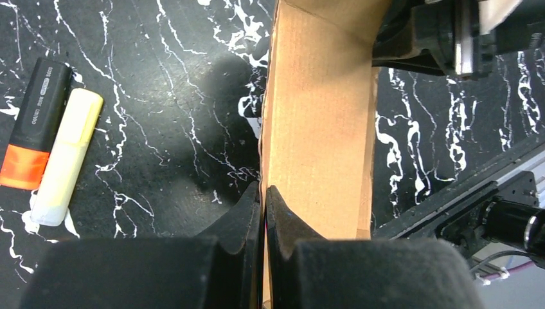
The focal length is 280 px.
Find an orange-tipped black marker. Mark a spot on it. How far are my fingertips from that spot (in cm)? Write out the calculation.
Where the fingertips would meet: pixel (263, 190), depth ≈ 14.9 cm
Orange-tipped black marker: pixel (42, 105), depth ≈ 22.0 cm
Ahead = object depth - fingertip depth = 22.0 - 14.9 = 7.1 cm
Right of the fingertips ≈ -17.8 cm
Down from the fingertips ≈ -5.9 cm
Total distance = sqrt(ahead^2 + right^2 + down^2) = sqrt(7.1^2 + (-17.8)^2 + (-5.9)^2) = 20.1 cm
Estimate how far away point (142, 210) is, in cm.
26.5
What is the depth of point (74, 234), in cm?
24.9
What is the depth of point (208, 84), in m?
0.272
